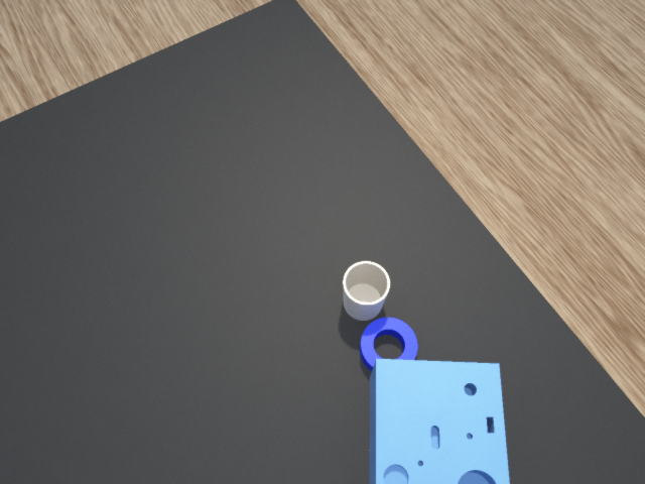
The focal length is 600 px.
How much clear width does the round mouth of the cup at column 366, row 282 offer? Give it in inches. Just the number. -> 1.6
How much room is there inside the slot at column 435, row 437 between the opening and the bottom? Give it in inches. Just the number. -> 0.4
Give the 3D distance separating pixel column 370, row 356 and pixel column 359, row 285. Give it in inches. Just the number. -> 3.2
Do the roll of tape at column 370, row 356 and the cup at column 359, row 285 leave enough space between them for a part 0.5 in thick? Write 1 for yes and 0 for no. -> 0
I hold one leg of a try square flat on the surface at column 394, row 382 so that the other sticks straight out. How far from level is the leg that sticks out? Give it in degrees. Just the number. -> 90
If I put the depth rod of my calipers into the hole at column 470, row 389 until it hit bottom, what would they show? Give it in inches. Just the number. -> 0.7
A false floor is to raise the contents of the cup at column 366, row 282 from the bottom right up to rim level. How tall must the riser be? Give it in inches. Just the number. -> 2.0
